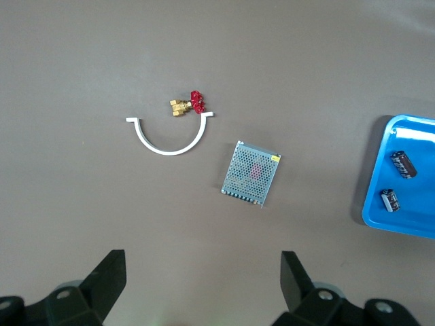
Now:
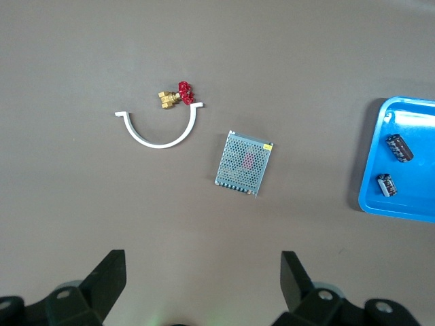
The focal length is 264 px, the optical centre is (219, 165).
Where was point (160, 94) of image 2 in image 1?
[171, 102]
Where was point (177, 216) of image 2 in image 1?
[182, 223]
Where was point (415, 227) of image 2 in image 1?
[416, 243]
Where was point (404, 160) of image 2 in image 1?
[408, 177]
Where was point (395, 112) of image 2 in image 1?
[400, 129]
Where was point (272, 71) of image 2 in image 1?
[282, 85]
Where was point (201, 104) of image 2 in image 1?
[211, 113]
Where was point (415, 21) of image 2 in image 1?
[422, 43]
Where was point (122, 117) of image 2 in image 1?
[132, 122]
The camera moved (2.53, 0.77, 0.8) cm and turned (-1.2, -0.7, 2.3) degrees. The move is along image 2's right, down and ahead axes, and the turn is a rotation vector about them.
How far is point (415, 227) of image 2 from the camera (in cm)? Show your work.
Match in image 1: (416, 243)
Lens distortion: small
Without the rotation = (416, 243) rotated by (1.2, 0.7, -2.3) degrees = (423, 230)
Parallax in x = 423 - 415 = 8 px, too small to triangulate
Depth by eye ≈ 62.9 cm
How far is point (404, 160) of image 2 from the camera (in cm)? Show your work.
Match in image 1: (408, 177)
Lens distortion: small
Without the rotation = (408, 177) rotated by (1.2, 0.7, -2.3) degrees = (413, 164)
Parallax in x = 413 - 404 = 9 px, too small to triangulate
Depth by eye ≈ 57.2 cm
